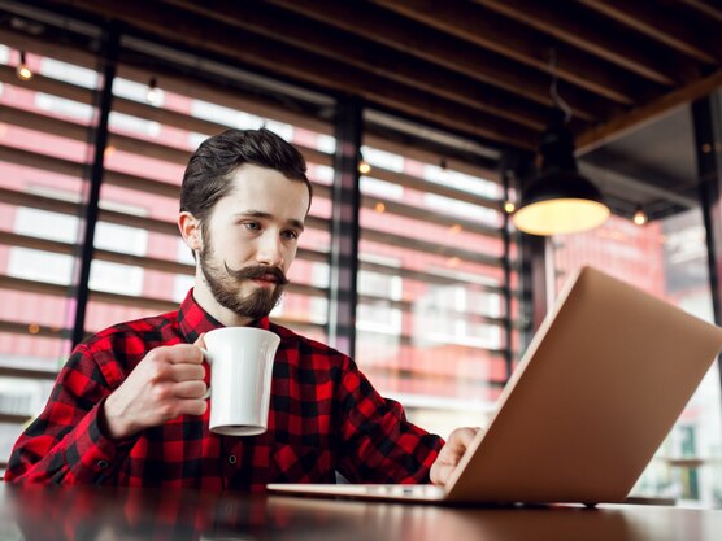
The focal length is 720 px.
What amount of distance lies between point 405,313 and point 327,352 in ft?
10.8

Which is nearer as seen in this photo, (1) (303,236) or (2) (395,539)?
(2) (395,539)

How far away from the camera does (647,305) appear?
0.78m

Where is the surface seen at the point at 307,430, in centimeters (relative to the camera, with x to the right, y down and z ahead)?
(-11, 33, 149)

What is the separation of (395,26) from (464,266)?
5.86ft

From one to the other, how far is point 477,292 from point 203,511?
16.0ft

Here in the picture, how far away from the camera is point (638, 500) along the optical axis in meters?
2.28

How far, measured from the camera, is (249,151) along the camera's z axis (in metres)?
1.39

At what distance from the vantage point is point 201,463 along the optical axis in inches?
50.1

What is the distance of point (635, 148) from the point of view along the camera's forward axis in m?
4.95

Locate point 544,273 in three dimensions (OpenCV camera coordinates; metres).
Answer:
(1.37, 0.02, 5.36)

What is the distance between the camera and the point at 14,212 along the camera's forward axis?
3.83m

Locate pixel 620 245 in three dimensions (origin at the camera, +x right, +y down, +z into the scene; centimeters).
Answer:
(175, -17, 485)

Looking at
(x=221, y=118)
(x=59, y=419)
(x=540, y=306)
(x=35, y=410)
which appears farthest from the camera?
(x=540, y=306)

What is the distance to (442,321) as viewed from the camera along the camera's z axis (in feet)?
16.5

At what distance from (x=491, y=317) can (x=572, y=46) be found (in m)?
1.94

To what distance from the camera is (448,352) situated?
16.4 feet

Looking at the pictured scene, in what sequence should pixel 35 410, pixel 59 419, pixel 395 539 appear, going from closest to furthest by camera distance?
1. pixel 395 539
2. pixel 59 419
3. pixel 35 410

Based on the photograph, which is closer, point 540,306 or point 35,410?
point 35,410

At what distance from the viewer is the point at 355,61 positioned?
4488 mm

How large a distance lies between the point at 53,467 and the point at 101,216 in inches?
125

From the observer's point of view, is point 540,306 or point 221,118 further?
point 540,306

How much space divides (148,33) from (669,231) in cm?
341
